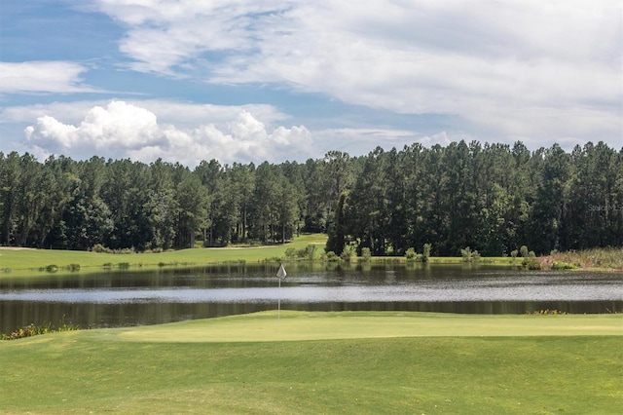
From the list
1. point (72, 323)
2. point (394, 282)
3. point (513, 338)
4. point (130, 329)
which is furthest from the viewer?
point (394, 282)

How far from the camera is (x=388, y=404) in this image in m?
14.2

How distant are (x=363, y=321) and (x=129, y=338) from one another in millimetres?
9791

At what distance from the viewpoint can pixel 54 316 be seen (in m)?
43.6

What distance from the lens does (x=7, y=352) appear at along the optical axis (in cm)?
2105

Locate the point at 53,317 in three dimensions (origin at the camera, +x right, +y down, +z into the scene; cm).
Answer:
(-1654, 701, 4312)

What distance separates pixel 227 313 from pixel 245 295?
1179 centimetres

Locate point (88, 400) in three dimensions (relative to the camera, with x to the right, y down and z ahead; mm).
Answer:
(-4814, 4164, 14523)

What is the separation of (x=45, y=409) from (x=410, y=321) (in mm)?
16754

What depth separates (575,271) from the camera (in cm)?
7925

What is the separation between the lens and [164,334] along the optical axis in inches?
943

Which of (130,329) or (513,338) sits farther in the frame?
(130,329)

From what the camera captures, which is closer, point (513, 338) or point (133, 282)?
point (513, 338)

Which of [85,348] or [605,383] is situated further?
[85,348]

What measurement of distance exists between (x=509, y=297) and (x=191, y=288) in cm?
2973

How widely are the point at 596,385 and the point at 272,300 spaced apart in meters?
36.4

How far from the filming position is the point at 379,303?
47219 millimetres

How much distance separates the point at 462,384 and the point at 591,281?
172 ft

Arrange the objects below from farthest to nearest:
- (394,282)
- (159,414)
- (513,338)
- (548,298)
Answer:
1. (394,282)
2. (548,298)
3. (513,338)
4. (159,414)

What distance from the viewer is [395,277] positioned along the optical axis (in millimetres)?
75188

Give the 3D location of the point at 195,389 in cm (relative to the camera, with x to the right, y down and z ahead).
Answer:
(-260, 405, 1505)

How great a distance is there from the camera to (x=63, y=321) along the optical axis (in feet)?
133

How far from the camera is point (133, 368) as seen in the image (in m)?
18.3
